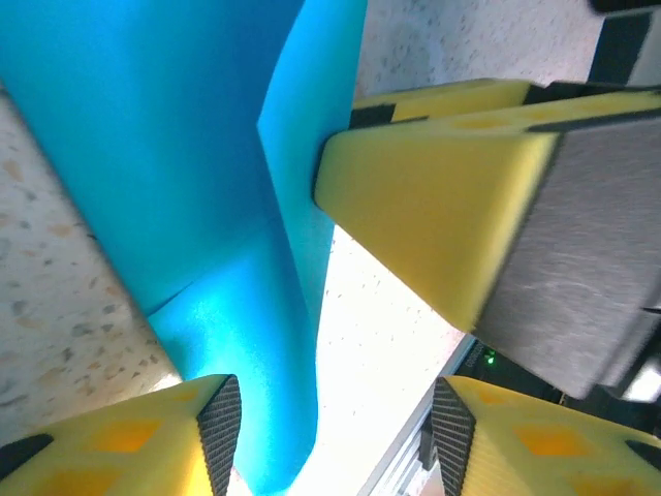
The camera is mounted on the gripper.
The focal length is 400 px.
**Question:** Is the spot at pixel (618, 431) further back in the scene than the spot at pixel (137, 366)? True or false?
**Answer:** false

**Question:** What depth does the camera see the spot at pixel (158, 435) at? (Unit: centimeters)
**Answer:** 6.4 cm

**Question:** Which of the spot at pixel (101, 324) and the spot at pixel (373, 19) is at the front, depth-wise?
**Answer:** the spot at pixel (101, 324)

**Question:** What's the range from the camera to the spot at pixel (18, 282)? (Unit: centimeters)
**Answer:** 6.5 cm

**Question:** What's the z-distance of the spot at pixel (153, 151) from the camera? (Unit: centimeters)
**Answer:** 7.2 cm

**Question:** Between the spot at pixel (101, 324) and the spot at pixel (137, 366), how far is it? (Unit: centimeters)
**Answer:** 1.5 cm

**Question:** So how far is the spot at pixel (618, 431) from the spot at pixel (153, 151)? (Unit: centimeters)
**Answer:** 9.2 cm

